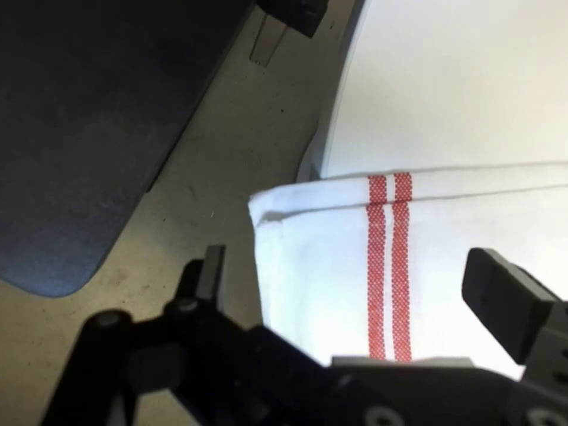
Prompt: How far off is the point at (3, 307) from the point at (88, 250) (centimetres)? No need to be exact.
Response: 97

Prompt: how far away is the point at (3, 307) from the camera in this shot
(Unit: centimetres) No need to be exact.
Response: 97

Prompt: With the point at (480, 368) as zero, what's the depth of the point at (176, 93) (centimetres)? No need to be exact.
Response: 10

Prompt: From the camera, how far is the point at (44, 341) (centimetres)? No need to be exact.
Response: 100

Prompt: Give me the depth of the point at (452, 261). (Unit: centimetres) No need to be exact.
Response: 24

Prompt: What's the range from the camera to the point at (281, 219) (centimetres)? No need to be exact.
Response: 23

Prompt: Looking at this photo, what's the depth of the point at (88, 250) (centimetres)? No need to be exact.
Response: 20

